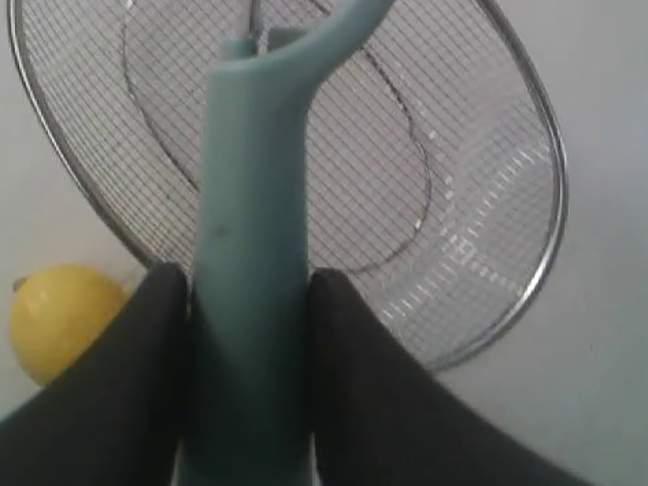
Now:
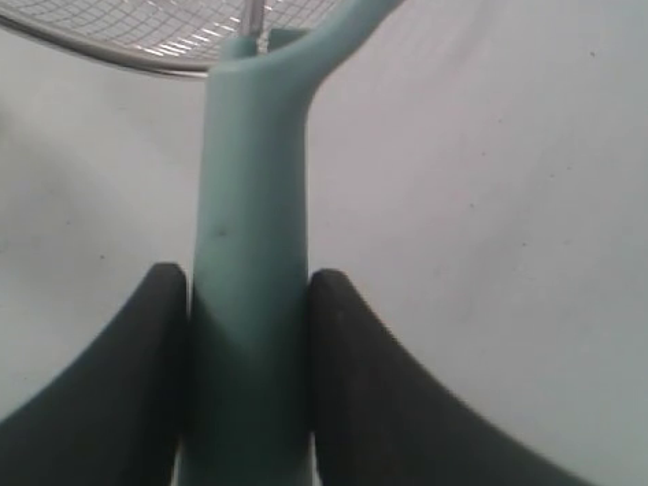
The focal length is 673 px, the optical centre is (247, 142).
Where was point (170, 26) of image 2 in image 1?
hidden
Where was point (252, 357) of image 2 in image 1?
moved
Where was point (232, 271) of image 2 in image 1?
moved
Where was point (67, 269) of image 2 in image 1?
hidden
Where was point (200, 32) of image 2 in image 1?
hidden
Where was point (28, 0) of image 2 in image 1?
hidden
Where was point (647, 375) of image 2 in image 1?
out of view
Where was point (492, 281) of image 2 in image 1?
out of view
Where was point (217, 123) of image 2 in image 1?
moved
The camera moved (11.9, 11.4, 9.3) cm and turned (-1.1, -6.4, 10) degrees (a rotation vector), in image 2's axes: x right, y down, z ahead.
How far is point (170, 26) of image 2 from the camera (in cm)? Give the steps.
Same point in image 1: hidden, so can't triangulate
Depth by eye ≈ 27.9 cm
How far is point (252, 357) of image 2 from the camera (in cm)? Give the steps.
Same point in image 1: it moved, so can't triangulate
Depth by eye ≈ 10.7 cm
